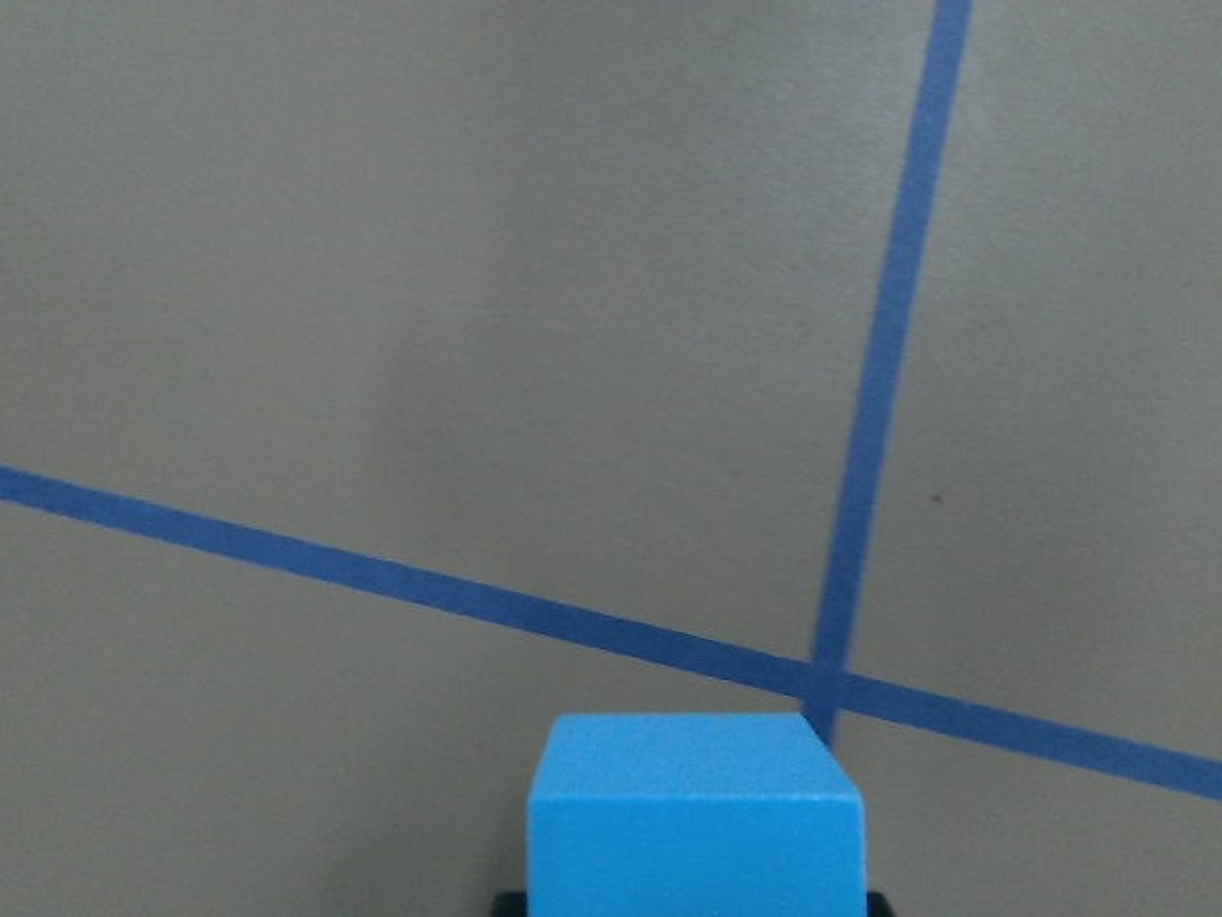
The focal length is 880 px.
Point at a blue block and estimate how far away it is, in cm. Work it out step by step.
Pixel: (663, 812)
Endpoints: (529, 815), (862, 815)
Apparent span = 862 - 529 = 333 px
Real span ~ 4.8 cm
Distance = focal length * real span / apparent span = 880 * 4.8 / 333 = 12.7 cm
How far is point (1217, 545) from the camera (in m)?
0.236
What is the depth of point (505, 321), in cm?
25.7
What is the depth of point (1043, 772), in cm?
23.5
